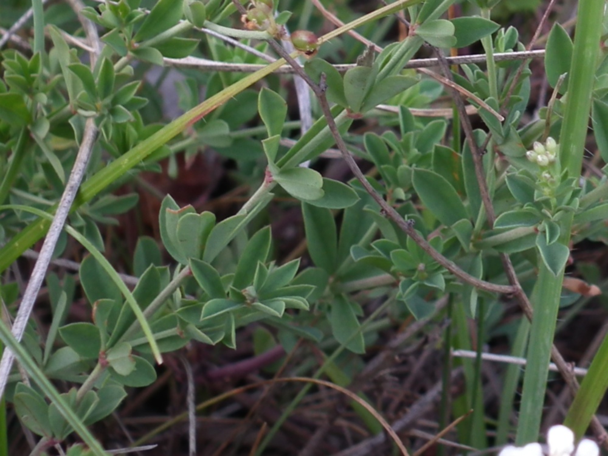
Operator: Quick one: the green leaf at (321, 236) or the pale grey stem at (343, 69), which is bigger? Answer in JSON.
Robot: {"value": "pale grey stem"}
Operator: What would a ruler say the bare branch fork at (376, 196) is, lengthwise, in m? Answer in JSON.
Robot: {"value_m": 0.080}
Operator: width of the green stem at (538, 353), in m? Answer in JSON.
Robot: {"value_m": 0.005}
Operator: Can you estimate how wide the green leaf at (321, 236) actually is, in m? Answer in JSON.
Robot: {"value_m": 0.009}
